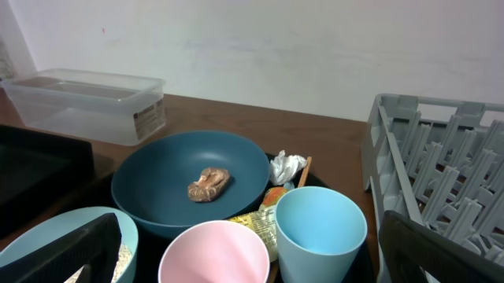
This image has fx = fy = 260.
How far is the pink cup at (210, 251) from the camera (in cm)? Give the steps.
True size: about 7.9 cm
Edge pixels: (164, 251), (267, 251)
Apparent size = 267 - 164 = 103 px
Depth = focal length * true size / apparent size = 260 * 7.9 / 103 = 19.9 cm
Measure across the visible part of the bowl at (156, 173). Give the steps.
True size: about 19.5 cm
Edge pixels: (118, 206), (264, 153)
Apparent size = sqrt((264 - 118)^2 + (206 - 153)^2) = 155 px
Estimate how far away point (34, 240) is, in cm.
24.1
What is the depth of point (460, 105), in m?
0.409
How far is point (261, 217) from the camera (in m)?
0.267
